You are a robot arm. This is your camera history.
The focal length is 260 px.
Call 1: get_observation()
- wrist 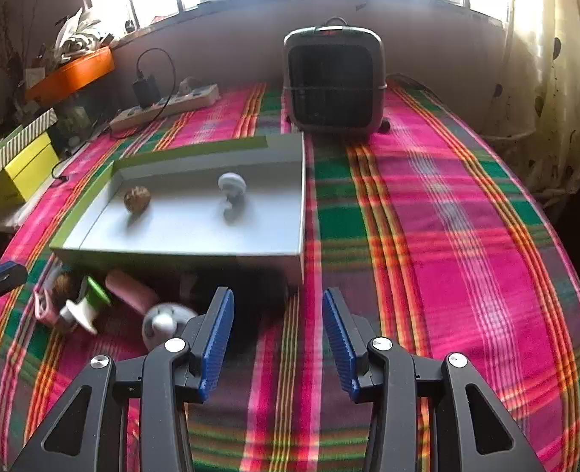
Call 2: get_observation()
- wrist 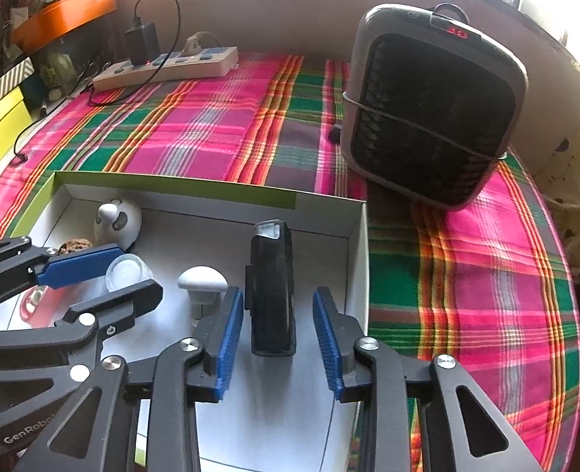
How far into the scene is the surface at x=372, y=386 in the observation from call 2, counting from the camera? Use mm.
66 mm
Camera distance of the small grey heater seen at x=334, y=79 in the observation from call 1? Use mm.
243 mm
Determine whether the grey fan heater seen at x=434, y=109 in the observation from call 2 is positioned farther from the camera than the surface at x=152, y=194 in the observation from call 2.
No
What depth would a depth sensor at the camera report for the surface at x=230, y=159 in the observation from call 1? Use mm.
266 mm
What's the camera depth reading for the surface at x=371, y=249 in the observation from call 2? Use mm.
161 mm
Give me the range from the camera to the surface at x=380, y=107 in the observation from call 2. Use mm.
139 mm
